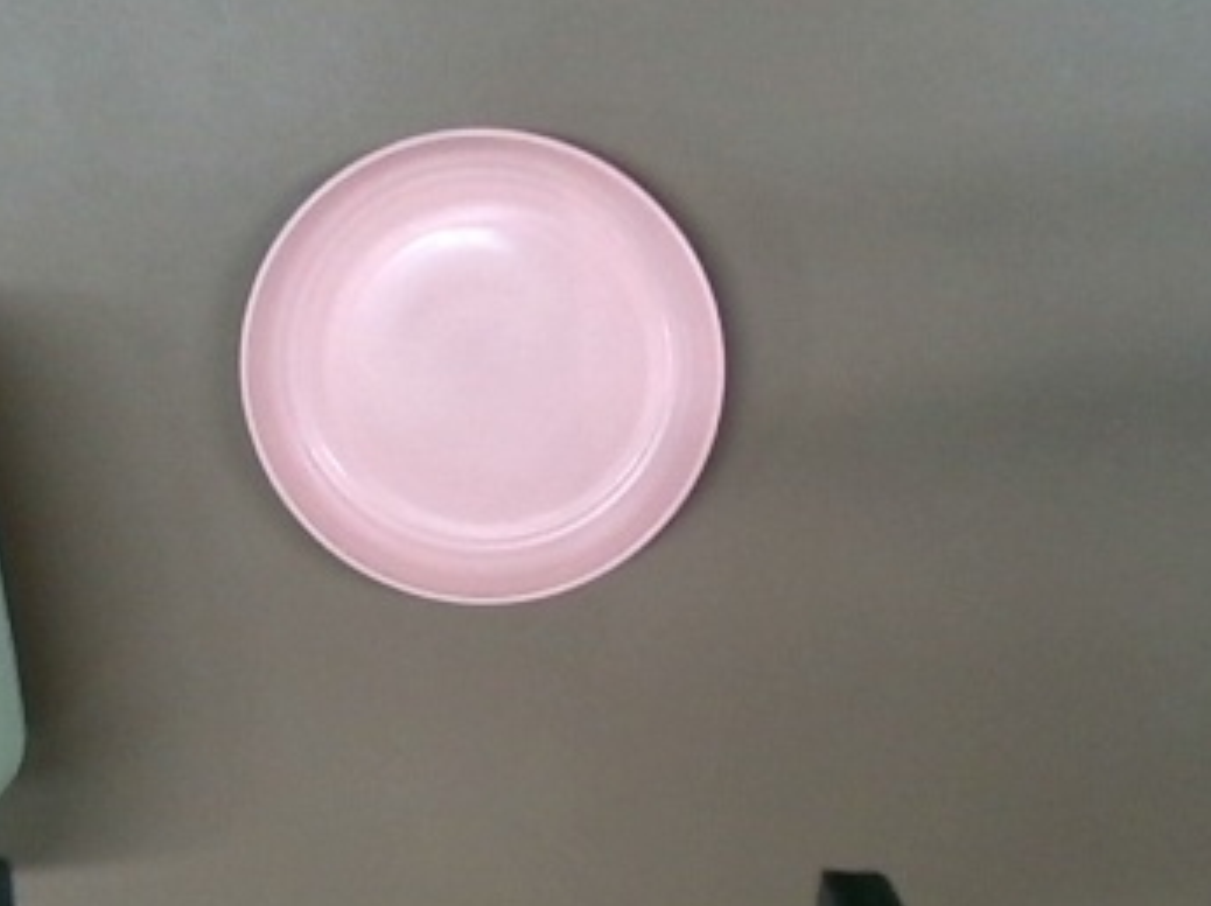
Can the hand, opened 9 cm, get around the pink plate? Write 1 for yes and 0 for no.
0
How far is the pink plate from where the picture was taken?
About 57.7 cm.
